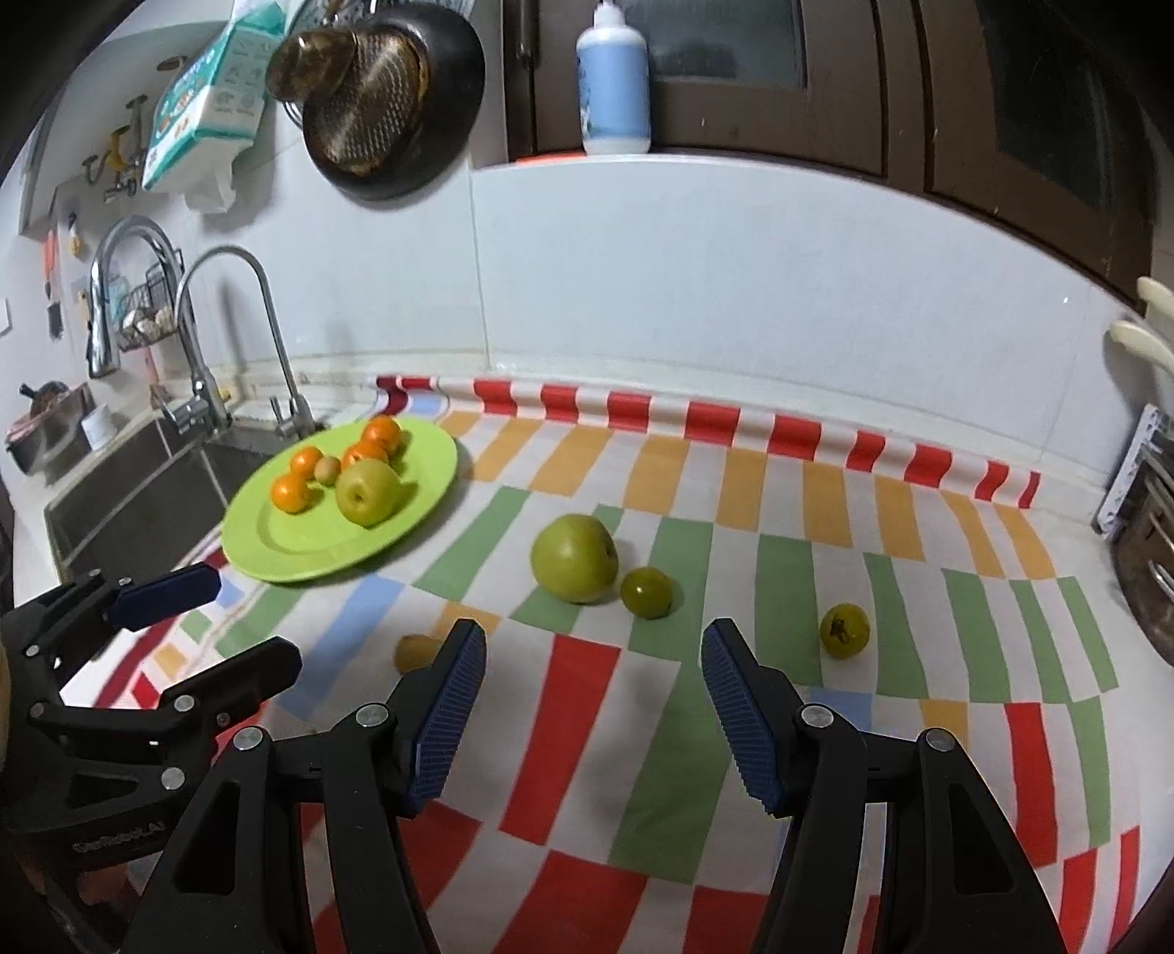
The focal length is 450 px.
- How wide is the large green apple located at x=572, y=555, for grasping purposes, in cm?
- 4.7 cm
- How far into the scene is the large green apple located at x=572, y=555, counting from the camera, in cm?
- 23.2 cm
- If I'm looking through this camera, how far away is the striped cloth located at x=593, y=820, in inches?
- 6.2 in
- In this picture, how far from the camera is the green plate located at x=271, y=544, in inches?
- 11.4 in
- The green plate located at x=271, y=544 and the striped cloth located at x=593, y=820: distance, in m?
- 0.303 m
